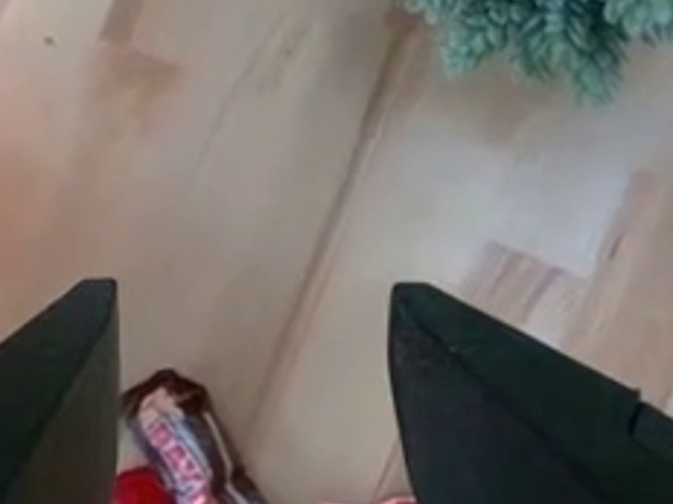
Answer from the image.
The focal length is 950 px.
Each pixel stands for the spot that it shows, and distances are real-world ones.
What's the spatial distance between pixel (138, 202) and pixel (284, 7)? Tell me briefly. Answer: About 10.2 cm apart.
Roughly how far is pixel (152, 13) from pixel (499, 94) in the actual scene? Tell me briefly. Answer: ~14.7 cm
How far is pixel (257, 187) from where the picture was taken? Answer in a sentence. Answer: Its depth is about 38.8 cm.
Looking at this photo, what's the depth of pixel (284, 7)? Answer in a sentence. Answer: It's roughly 39.0 cm from the lens.
